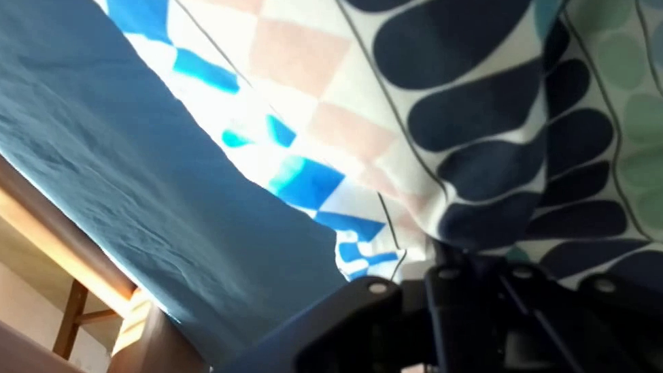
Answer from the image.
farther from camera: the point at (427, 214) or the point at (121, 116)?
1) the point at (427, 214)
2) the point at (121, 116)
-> 2) the point at (121, 116)
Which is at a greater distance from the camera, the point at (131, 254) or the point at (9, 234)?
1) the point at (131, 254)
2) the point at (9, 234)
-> 2) the point at (9, 234)
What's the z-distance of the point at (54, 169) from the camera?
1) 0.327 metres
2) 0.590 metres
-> 1) 0.327 metres
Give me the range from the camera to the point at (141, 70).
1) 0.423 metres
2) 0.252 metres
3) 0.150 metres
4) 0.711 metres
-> 2) 0.252 metres
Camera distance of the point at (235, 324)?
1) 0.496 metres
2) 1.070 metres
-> 1) 0.496 metres
